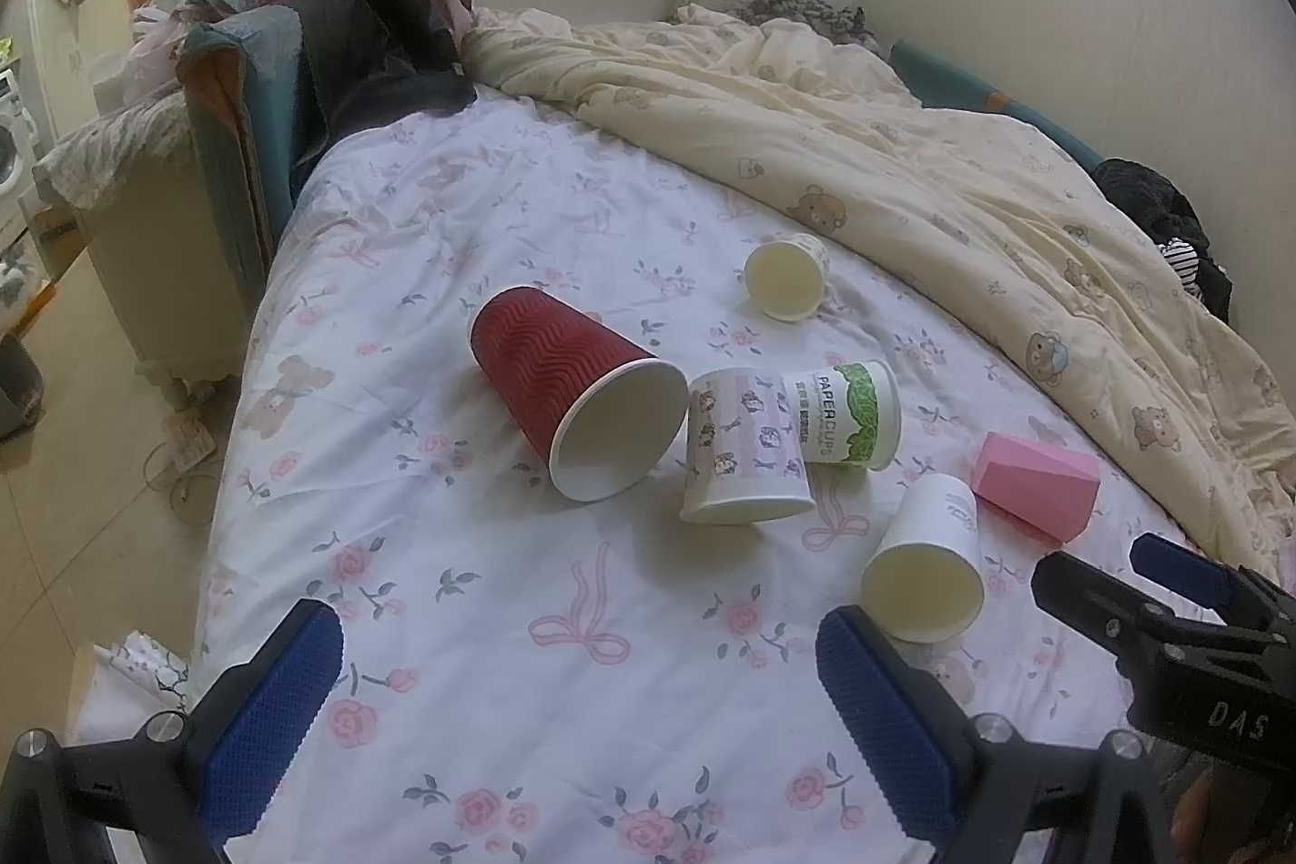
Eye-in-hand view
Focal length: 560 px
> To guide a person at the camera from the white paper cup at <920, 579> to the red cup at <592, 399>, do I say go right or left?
left
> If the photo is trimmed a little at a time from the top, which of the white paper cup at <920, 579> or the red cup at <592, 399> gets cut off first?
the red cup
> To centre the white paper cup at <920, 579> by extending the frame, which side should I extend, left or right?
right
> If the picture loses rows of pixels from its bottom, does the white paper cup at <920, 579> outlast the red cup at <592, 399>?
no
